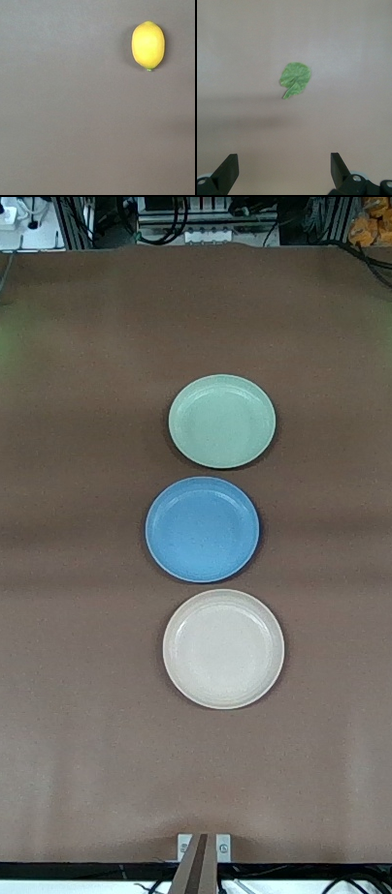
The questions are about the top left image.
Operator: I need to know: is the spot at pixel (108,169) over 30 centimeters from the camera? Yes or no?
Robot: yes
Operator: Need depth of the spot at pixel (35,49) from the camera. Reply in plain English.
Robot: Looks like 58.8 centimeters.
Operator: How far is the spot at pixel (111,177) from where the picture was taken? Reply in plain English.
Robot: Its depth is about 61.4 centimeters.
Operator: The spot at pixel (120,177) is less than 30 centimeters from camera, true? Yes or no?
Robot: no
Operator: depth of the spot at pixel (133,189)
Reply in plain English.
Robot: About 61.1 centimeters.
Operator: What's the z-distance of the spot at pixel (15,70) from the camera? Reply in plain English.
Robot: Around 60.3 centimeters.
